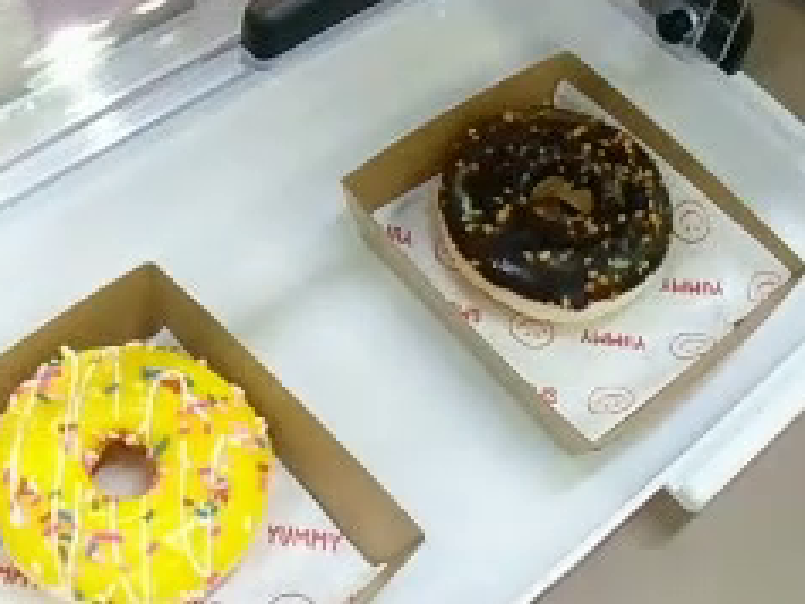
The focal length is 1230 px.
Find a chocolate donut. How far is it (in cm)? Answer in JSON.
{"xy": [551, 208], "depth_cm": 47.7}
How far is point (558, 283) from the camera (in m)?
0.459
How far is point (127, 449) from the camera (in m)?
0.406
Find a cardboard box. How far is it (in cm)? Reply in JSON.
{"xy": [416, 157], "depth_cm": 48.6}
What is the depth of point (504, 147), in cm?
48.8
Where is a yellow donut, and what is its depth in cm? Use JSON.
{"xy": [154, 551], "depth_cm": 37.9}
